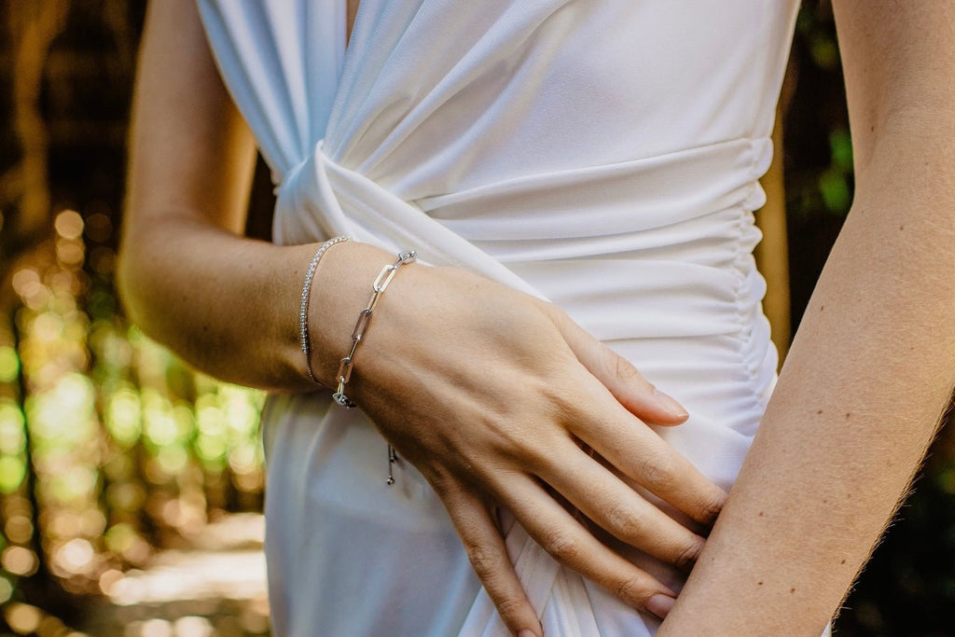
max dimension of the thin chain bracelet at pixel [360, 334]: 87 mm
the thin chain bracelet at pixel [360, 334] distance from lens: 480 mm
